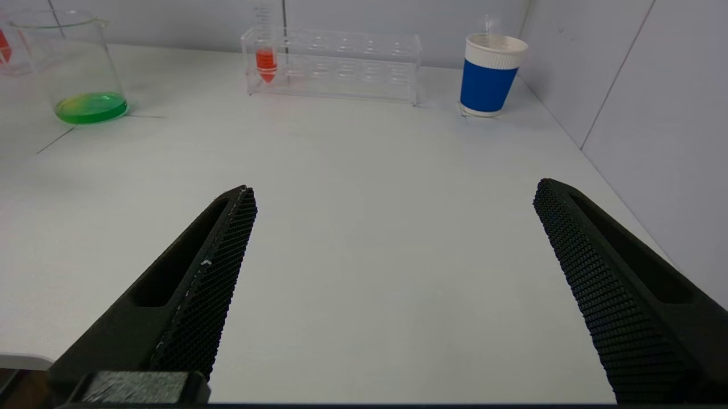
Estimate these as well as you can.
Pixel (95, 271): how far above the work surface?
0 cm.
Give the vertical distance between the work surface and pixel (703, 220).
4 cm.
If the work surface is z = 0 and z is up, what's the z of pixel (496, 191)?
0 cm.
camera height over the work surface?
21 cm.
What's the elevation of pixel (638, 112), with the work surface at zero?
8 cm.
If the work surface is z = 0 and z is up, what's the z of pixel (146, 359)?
15 cm.
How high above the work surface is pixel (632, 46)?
12 cm.
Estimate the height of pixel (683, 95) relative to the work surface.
11 cm.
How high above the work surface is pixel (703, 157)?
8 cm.
